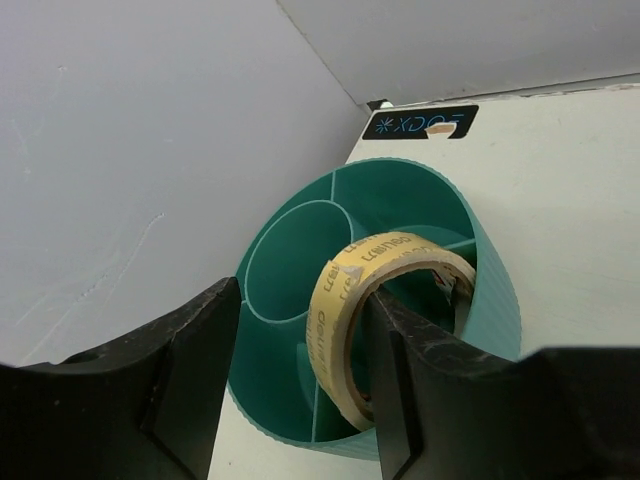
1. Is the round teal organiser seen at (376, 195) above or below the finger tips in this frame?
The round teal organiser seen at (376, 195) appears above the finger tips in the frame.
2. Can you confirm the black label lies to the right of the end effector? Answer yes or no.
yes
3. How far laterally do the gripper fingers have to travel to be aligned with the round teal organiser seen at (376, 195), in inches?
Something like 1.7 inches right.
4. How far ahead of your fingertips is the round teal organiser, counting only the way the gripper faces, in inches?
3.7 inches.
